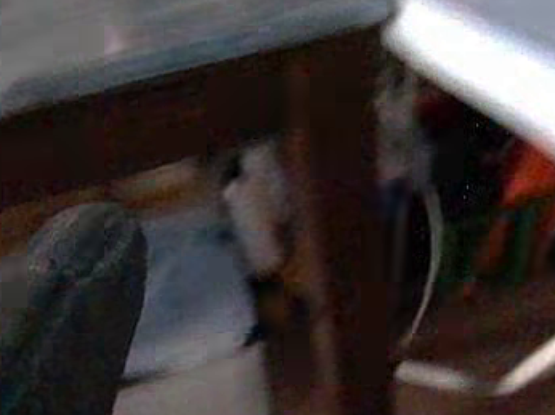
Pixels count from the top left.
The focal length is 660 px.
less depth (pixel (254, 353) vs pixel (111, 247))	Pixel (111, 247)
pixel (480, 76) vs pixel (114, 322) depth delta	254 mm
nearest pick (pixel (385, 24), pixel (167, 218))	Pixel (385, 24)
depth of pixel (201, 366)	863 mm
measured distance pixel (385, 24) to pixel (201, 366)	569 mm
